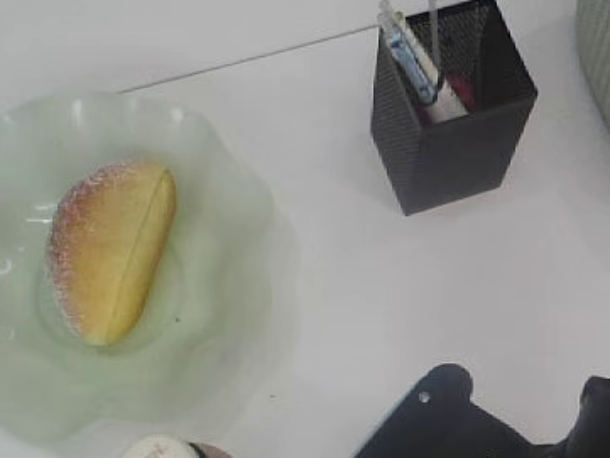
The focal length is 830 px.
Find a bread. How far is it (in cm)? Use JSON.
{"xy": [114, 218], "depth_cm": 48.3}
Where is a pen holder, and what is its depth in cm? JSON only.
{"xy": [440, 163], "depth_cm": 50.3}
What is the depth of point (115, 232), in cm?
48.1
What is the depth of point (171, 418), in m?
0.497
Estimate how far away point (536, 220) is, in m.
0.567
